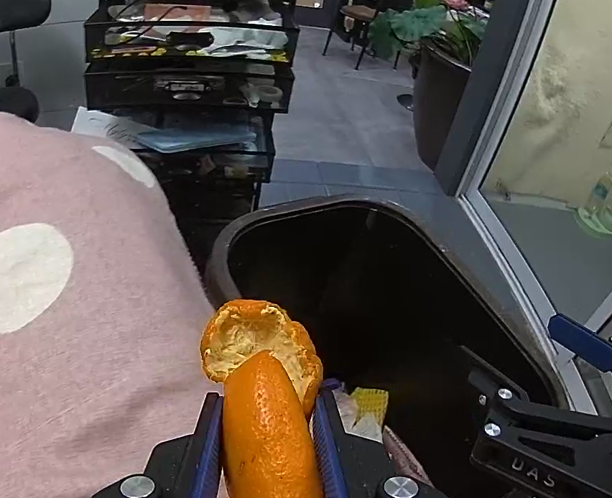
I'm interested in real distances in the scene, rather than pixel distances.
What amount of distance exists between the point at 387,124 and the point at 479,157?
0.95 meters

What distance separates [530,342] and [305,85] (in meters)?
2.66

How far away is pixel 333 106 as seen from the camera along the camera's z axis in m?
2.51

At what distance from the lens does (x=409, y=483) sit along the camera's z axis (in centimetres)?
7.7

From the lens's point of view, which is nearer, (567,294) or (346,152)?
(567,294)

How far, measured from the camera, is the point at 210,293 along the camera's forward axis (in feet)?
1.02

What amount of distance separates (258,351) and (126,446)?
76mm

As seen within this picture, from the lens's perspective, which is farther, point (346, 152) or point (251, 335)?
point (346, 152)

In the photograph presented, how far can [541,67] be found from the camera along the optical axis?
1.34 m

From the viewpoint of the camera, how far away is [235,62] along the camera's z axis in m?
0.64

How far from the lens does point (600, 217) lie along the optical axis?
184.1 centimetres

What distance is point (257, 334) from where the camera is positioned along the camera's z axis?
0.12 meters

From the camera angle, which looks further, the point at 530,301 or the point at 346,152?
the point at 346,152

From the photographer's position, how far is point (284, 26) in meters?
0.66

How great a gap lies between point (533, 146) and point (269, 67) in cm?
133.1

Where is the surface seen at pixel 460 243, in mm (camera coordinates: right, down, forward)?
(556, -26, 1530)

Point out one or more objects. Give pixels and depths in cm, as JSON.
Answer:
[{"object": "dark trash bin", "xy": [383, 270], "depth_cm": 45.0}, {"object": "chair", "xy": [1, 17], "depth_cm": 85.4}, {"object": "orange peel", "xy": [271, 459], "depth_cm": 9.3}]

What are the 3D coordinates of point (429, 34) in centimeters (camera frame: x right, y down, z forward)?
(58.3, -100.2, 182.5)
